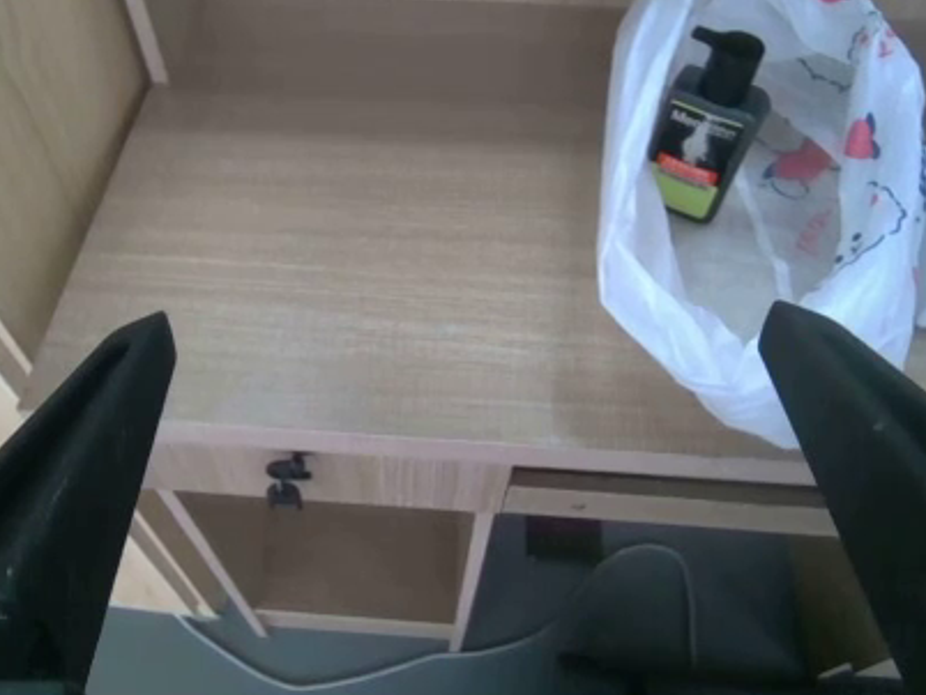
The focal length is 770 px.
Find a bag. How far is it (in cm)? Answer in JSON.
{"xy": [811, 238], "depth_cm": 52.3}
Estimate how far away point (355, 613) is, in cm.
95.3
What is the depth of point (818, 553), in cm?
102.0
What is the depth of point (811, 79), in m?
0.53
